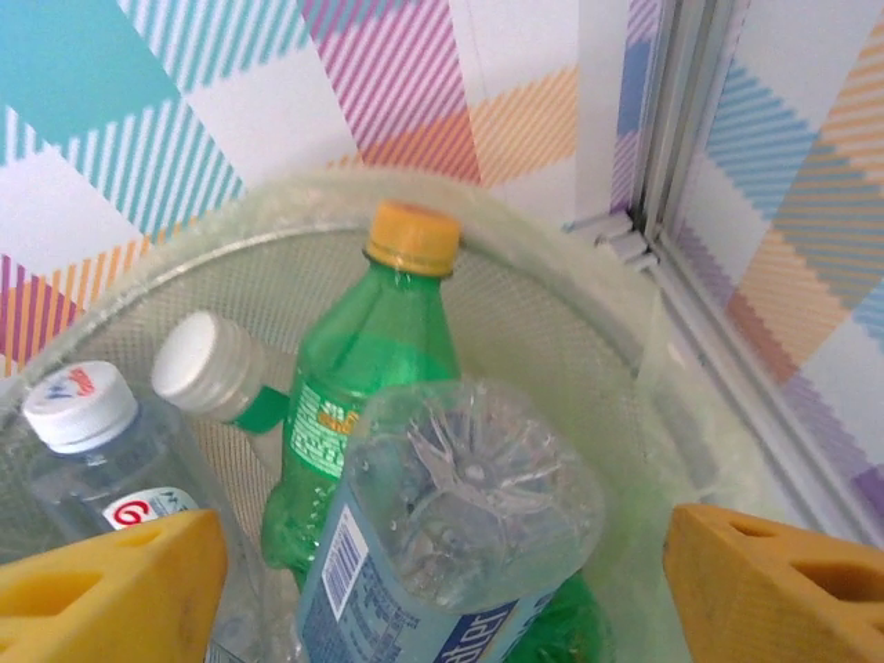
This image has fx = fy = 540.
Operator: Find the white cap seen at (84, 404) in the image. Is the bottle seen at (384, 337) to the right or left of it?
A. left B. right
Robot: B.
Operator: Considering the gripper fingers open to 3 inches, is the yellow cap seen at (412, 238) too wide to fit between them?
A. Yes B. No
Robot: B.
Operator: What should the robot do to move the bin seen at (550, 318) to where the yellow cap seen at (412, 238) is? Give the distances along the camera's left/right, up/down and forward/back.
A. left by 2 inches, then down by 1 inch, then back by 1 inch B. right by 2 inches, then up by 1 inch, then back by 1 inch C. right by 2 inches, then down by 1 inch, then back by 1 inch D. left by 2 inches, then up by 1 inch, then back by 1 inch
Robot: D.
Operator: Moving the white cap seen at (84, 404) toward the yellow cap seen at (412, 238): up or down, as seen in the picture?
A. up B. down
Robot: A.
